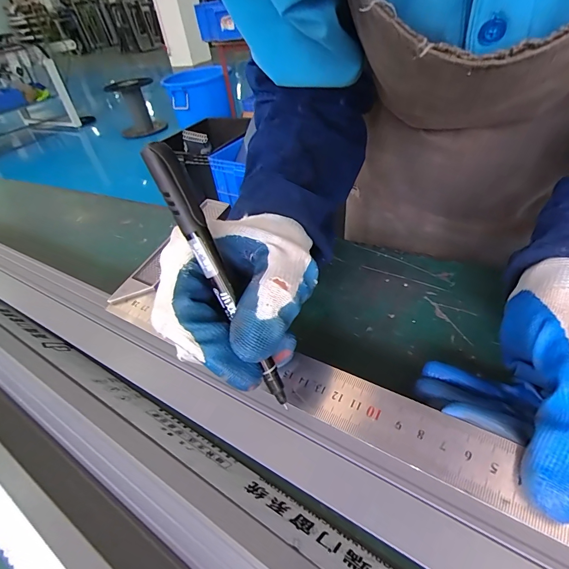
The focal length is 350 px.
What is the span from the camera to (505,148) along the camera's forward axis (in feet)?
1.078

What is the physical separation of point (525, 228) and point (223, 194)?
1.603 metres

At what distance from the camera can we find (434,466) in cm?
15.1

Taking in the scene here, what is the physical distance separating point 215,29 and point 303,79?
7.315 ft

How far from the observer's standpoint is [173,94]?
7.677ft

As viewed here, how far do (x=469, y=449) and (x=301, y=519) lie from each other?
0.273 ft

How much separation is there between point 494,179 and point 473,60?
0.219 m

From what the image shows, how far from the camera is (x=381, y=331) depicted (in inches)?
10.36

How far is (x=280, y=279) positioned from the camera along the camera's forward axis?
15.3 cm

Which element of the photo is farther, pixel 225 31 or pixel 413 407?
pixel 225 31

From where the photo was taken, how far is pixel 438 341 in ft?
0.818

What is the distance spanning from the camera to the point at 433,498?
5.72 inches

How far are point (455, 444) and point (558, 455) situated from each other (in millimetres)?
37

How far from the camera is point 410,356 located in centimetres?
24.1

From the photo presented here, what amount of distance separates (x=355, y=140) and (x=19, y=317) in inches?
13.78

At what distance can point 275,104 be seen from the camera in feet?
1.037

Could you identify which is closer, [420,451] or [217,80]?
[420,451]

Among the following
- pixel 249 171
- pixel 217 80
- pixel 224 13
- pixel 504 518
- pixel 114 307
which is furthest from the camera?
pixel 217 80

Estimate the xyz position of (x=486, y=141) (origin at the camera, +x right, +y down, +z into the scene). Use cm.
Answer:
(19.2, -13.6, 32.9)

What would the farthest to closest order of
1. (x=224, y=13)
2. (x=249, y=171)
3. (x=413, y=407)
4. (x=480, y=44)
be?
(x=224, y=13) > (x=249, y=171) > (x=480, y=44) > (x=413, y=407)

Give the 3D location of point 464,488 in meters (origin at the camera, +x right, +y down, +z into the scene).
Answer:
(0.074, 0.085, 0.143)

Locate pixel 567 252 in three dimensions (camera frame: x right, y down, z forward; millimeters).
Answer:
(137, -15, 167)
